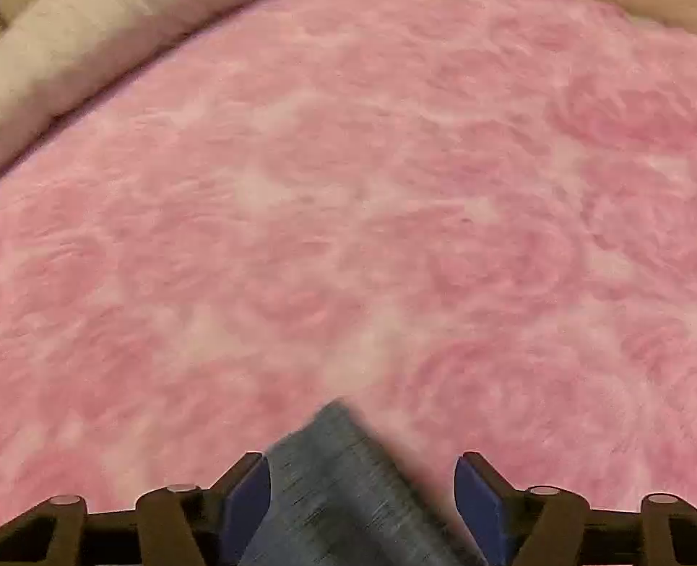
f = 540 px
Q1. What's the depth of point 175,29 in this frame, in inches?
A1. Approximately 28.4 inches.

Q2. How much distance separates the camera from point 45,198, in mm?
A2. Approximately 559 millimeters.

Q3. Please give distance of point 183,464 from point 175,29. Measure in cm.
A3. Approximately 67.7 centimeters.

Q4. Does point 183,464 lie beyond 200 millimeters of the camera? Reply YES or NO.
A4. YES.

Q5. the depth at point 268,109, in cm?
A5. Approximately 51.5 centimeters.

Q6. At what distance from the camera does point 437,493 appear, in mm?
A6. Approximately 229 millimeters.

